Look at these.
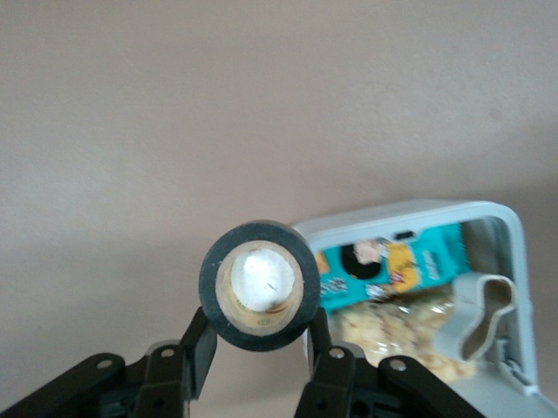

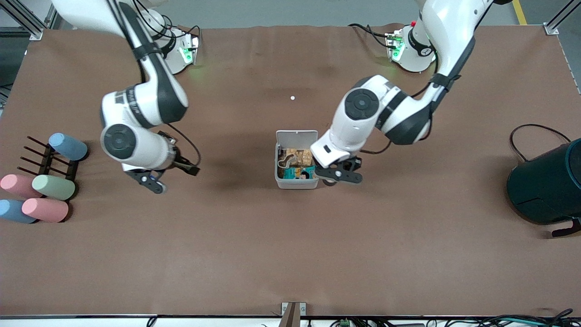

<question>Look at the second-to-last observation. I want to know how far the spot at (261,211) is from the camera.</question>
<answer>Estimated at 324mm.</answer>
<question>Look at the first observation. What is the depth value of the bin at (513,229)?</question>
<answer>It's about 211mm away.</answer>
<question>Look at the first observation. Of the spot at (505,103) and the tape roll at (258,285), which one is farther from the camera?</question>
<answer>The farther one is the spot at (505,103).</answer>
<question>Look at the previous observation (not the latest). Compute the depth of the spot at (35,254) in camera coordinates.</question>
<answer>It's 318mm away.</answer>
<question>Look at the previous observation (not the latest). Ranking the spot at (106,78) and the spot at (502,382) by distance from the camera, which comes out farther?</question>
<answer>I'd go with the spot at (106,78).</answer>
